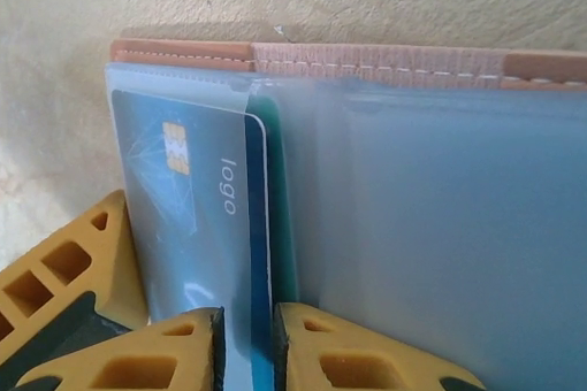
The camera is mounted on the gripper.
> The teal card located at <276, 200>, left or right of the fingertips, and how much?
Right by 0.5cm
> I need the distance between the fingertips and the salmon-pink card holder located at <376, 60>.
5.8cm
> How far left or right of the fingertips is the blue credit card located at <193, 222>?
Left by 1.3cm
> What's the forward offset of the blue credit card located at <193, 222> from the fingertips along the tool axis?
1.6cm
